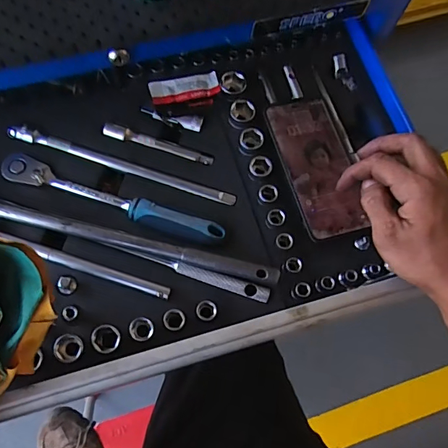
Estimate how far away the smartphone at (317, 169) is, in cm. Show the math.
Edges: (297, 101), (343, 233)
Actual size parallel to the image plane ~ 15.1 cm
Apparent size = sqrt((343 - 297)**2 + (233 - 101)**2) = 140 px
Focal length ~ 420 px
Depth = focal length * actual size / apparent size = 420 * 15.1 / 140 = 45.3 cm
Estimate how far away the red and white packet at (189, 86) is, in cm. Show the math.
Edges: (150, 95), (219, 83)
Actual size parallel to the image plane ~ 8.1 cm
Apparent size = sqrt((219 - 150)**2 + (95 - 83)**2) = 70 px
Depth = focal length * actual size / apparent size = 420 * 8.1 / 70 = 48.6 cm
